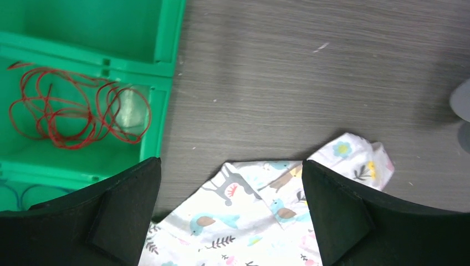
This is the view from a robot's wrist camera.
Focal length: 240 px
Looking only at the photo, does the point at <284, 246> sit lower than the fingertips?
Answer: yes
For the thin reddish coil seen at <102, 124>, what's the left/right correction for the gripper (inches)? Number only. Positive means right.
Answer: -6.6
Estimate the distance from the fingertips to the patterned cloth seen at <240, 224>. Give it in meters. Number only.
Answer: 0.259
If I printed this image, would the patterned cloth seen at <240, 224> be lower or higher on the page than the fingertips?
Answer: lower
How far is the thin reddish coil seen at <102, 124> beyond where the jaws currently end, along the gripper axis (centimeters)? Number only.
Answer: 12.5
